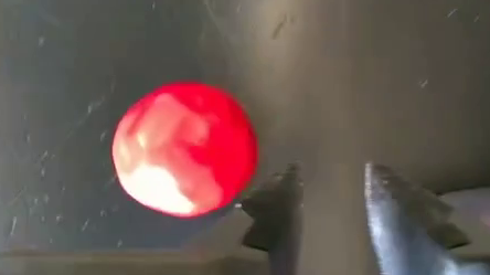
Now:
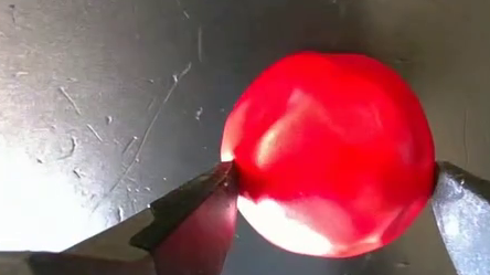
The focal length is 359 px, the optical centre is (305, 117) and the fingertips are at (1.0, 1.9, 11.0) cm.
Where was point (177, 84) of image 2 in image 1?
[89, 113]
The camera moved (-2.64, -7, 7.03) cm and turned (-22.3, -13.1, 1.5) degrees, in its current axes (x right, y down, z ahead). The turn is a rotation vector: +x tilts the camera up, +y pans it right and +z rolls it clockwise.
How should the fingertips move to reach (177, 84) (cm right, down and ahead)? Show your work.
Match in image 1: (89, 113)
Lens distortion: small
With the camera's turn undone = (89, 113) rotated by (22.3, 13.1, -1.5) degrees = (176, -22)
Shift in y = -22 - 84 = -106 px
Pixels from centre = -22 - 117 = -139 px
Depth = (focal length * move down - pixels from centre * move ahead) / shift = (359 * (-7) - (-139) * 7.03) / (-106) = (-2513 - (-977.17)) / (-106) = -1535.83 / (-106) = 14.5 cm
Right of the camera = (x - centre x) * depth / focal length = (177 - 305) * 14.5 / 359 = -5.2 cm
Down from the camera = (y - centre y) * depth / focal length = (84 - 117) * 14.5 / 359 = -1.3 cm
From the fingertips = (right, down, depth) - fingertips = (-5.2, -1.3, 14.5) - (1.0, 1.9, 11.0) = (-6.2, -3.2, 3.5) cm
Between the fingers? no
